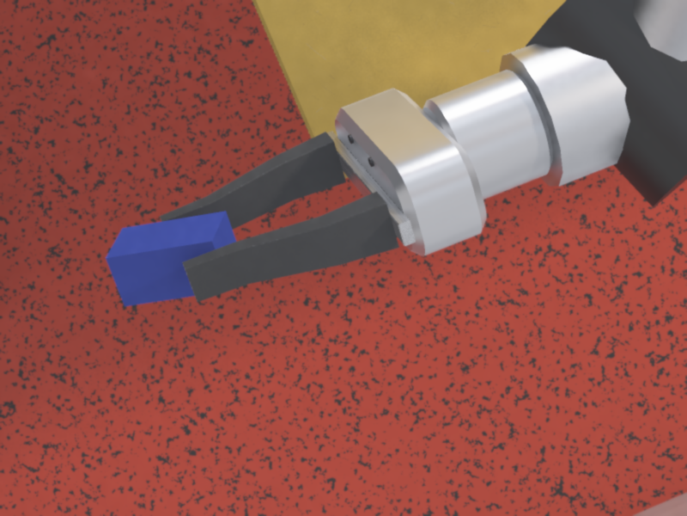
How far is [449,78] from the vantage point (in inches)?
36.80

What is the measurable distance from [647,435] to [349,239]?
1.005 meters

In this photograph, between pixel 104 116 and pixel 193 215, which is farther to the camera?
pixel 104 116

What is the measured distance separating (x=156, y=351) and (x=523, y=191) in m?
0.439

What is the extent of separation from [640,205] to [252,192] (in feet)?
3.187

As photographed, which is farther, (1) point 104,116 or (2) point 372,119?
(1) point 104,116

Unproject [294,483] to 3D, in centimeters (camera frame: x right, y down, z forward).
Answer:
(-5.3, 24.4, 168.0)

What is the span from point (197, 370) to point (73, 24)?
41.7 cm

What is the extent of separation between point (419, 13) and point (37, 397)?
2.982ft

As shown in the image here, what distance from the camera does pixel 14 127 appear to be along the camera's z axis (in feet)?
5.735

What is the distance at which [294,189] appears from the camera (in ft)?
2.661

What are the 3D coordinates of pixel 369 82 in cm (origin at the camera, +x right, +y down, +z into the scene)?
(1.6, -10.5, 93.7)

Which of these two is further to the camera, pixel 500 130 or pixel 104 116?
pixel 104 116

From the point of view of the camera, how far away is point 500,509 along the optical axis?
65.52 inches

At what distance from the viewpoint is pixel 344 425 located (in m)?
1.685

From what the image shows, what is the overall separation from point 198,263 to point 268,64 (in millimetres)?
1029

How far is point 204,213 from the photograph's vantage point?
790mm

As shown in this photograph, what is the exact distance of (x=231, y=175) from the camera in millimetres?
1727

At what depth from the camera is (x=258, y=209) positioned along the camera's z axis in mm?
804

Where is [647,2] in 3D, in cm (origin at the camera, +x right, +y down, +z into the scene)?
(14.7, -12.4, 75.3)

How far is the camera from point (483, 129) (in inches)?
29.97
